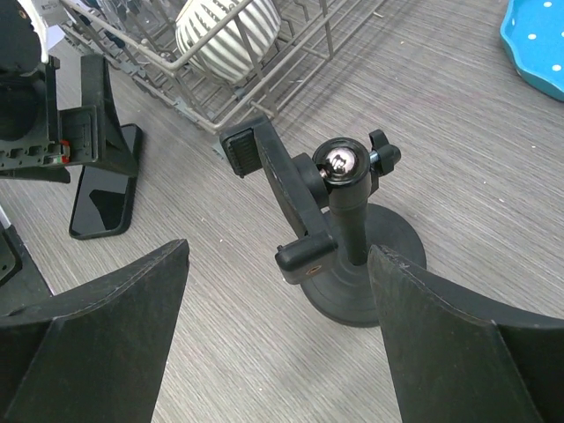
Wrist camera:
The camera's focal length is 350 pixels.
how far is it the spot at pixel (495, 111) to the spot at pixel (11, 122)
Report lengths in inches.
I'd say 17.1 in.

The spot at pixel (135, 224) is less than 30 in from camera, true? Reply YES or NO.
YES

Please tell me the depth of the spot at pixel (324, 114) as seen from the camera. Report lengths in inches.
15.3 in, roughly.

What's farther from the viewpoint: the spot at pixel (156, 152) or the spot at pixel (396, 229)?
The spot at pixel (156, 152), by depth.

